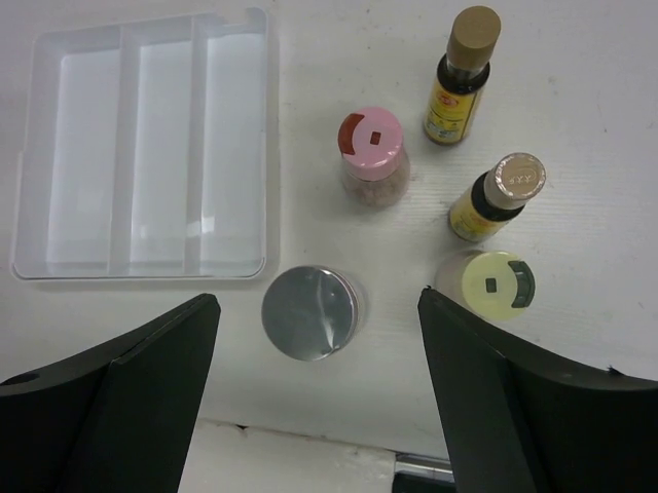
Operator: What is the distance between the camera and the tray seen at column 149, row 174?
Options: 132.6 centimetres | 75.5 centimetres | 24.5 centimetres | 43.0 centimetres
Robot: 43.0 centimetres
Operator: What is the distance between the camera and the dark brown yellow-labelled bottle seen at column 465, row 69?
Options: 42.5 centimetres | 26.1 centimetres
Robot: 26.1 centimetres
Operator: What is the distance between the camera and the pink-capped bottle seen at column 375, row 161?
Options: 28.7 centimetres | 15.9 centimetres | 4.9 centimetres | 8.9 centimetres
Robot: 28.7 centimetres
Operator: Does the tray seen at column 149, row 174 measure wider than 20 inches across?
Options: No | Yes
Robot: No
